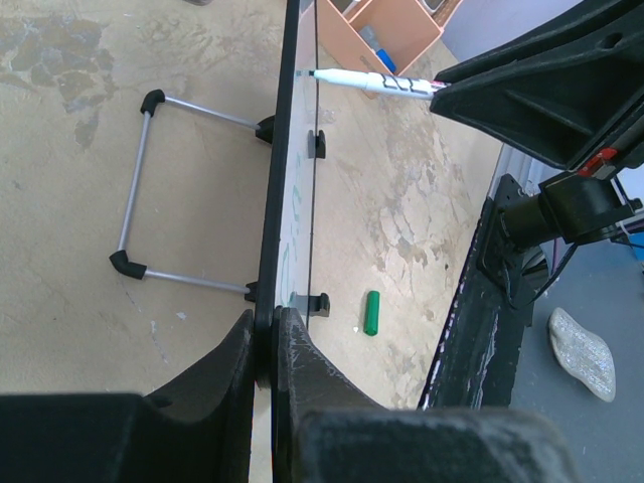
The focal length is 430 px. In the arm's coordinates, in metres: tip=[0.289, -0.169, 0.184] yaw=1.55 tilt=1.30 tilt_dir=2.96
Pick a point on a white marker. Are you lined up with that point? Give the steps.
White marker: pixel (370, 81)
Going straight down, the gripper lands at: (146, 376)
Error right in the image ≈ 0.056 m
Error up in the image ≈ 0.138 m
Image right, in the arm's axes = (cos(yaw), sin(yaw)) = (cos(1.55), sin(1.55)) = (0.021, 1.000)
Image up, in the arm's axes = (-sin(yaw), cos(yaw)) = (-1.000, 0.021)
Move = error right × image right + error up × image up = 0.056 × (0.021, 1.000) + 0.138 × (-1.000, 0.021) = (-0.137, 0.059) m
New position = tip + move = (0.289, -0.169) + (-0.137, 0.059) = (0.152, -0.110) m
Distance to move = √((-0.137)² + 0.059²) = 0.149 m
Lined up (within 0.02 m)? 0.149 ≥ 0.02, so no
